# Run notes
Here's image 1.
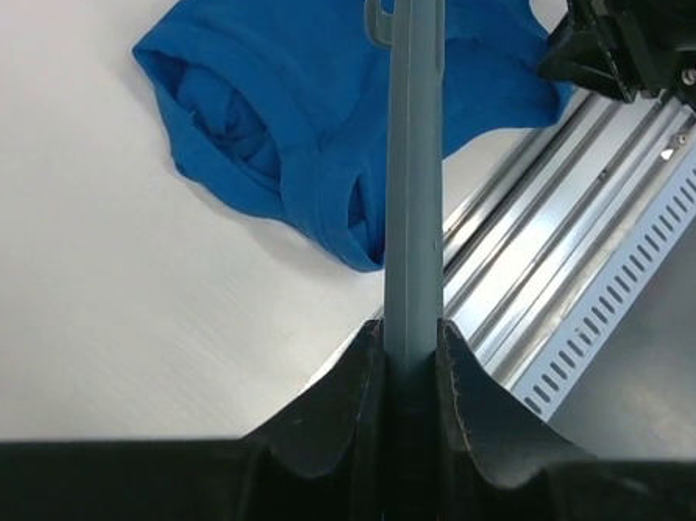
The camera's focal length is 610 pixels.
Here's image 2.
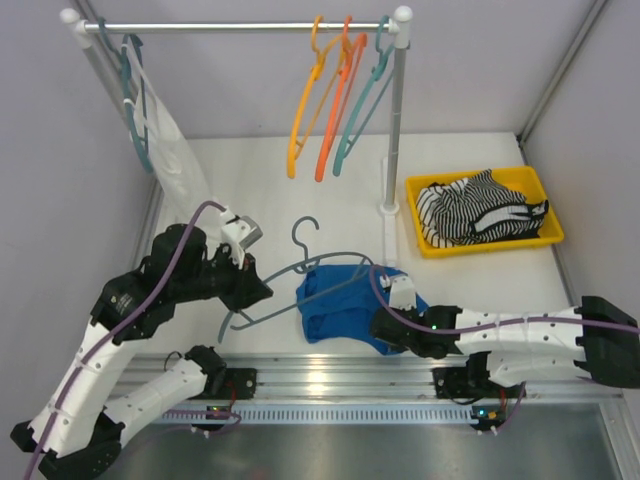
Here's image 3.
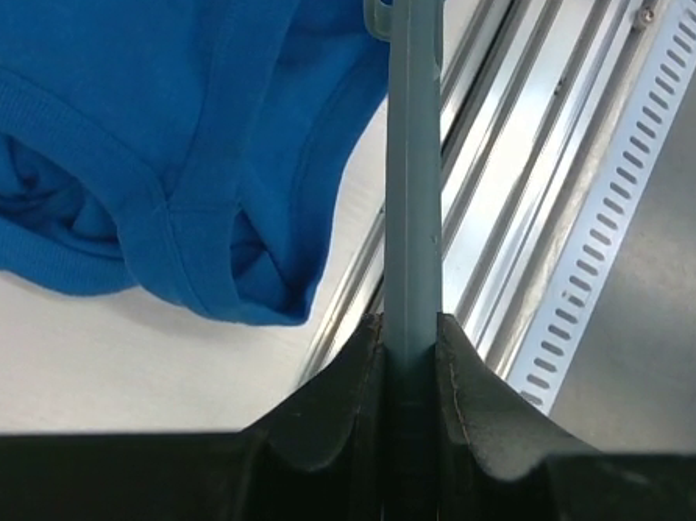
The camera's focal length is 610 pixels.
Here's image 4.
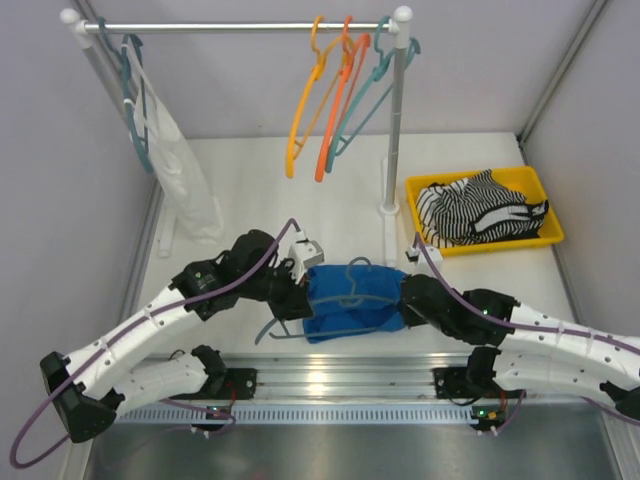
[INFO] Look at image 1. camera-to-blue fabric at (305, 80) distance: 365 mm
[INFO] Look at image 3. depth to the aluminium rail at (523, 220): 358 mm
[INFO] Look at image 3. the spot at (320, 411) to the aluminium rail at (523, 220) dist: 294 mm
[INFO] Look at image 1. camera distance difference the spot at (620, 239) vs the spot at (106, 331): 80 mm
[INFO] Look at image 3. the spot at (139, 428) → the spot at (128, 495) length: 294 mm
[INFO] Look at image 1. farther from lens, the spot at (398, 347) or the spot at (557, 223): the spot at (557, 223)
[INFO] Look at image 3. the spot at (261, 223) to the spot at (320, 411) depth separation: 206 mm
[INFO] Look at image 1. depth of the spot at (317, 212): 361 mm
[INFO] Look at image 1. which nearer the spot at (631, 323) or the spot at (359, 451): the spot at (359, 451)
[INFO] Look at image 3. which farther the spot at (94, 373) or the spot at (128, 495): the spot at (94, 373)
